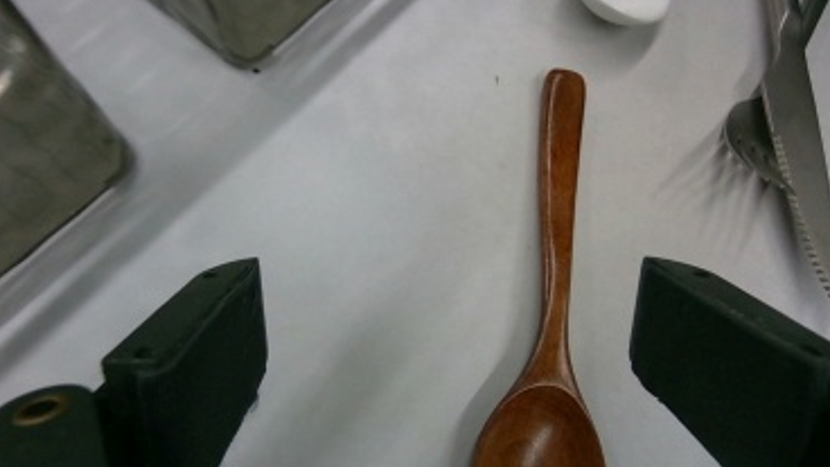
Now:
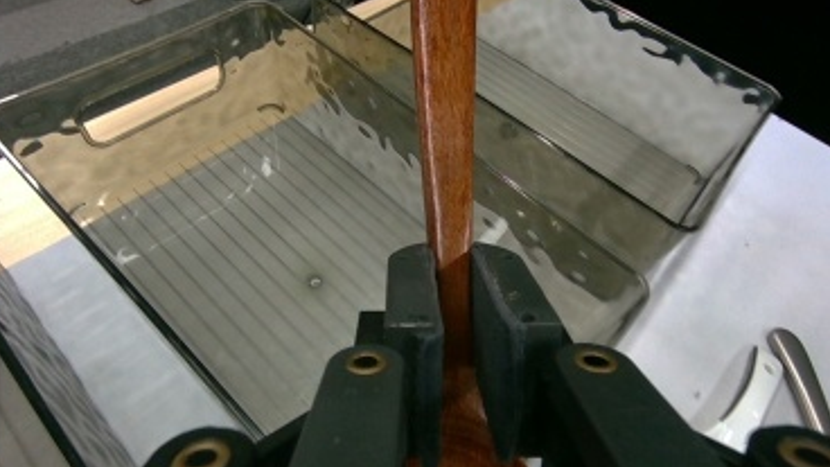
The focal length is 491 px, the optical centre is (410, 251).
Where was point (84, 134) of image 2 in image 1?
out of view
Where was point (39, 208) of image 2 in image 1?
out of view
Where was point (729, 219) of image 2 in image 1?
out of view
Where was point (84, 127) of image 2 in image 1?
out of view
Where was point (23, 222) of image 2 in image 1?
out of view
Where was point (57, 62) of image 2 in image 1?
out of view
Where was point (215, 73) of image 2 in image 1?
out of view
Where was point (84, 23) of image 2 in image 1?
out of view
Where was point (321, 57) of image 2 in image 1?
out of view
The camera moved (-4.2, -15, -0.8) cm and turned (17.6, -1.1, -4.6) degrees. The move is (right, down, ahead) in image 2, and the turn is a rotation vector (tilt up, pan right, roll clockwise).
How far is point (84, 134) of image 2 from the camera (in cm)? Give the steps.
Same point in image 1: out of view, so can't triangulate
Depth by eye ~ 24.8 cm
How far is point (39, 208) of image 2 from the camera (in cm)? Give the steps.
Same point in image 1: out of view, so can't triangulate
Depth by eye ~ 27.4 cm
